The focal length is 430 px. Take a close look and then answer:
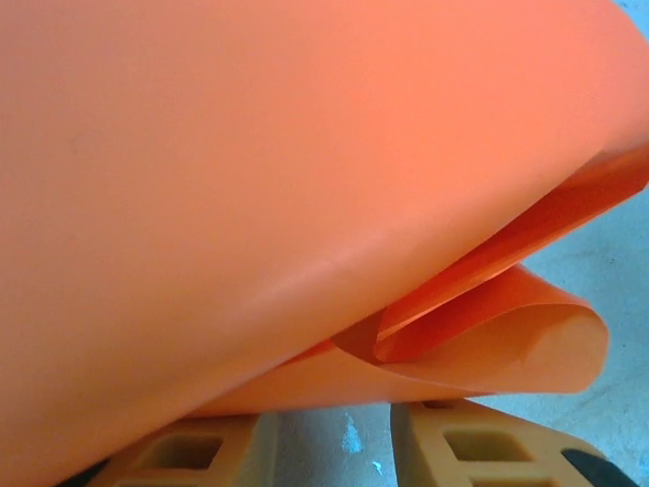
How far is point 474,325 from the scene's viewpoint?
71 millimetres

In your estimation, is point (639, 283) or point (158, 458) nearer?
point (158, 458)

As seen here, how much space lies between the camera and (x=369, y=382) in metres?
0.068

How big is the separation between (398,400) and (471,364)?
0.014 m

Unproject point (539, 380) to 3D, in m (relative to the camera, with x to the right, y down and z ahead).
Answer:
(0.041, 0.026, 0.081)

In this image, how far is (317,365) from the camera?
6.1cm

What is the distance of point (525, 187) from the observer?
63 mm

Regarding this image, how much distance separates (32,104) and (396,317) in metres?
0.057

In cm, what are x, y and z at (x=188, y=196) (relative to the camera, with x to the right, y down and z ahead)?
(-1.6, -0.6, 5.1)

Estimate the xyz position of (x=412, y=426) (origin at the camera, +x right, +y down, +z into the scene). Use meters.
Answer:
(0.015, 0.031, 0.072)

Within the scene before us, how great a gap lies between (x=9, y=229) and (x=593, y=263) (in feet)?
0.607

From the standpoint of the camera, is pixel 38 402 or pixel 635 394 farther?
pixel 635 394

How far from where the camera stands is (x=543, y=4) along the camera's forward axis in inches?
3.00

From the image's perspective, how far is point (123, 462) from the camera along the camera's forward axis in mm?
63

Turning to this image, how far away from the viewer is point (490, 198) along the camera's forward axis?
6.0 cm

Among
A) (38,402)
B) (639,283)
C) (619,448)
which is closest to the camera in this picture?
(38,402)

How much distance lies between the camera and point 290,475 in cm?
11.0

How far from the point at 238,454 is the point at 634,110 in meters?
0.089

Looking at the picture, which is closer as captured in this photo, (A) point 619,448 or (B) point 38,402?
(B) point 38,402

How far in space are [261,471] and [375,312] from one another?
0.037 metres

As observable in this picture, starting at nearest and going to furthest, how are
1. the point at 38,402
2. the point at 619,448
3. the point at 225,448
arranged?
1. the point at 38,402
2. the point at 225,448
3. the point at 619,448

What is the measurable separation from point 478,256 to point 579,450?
32 millimetres

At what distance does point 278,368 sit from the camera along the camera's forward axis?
0.061 m
